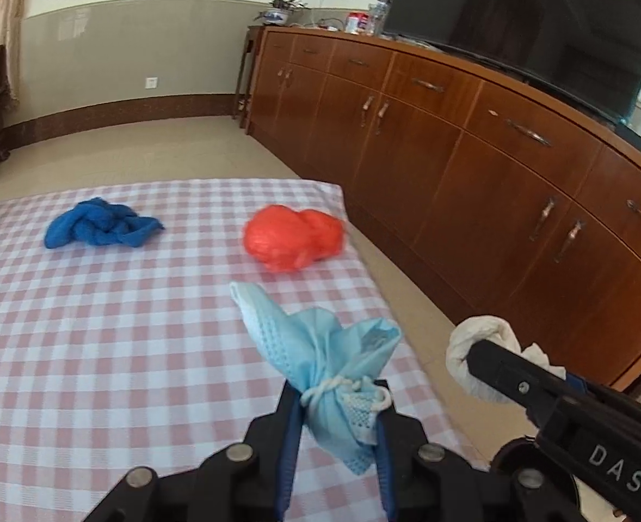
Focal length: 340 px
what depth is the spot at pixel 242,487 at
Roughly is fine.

It's roughly 6 centimeters from the lens.

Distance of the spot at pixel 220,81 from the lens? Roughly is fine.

It's roughly 223 centimeters from the lens.

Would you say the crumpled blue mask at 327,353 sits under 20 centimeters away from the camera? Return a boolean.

true

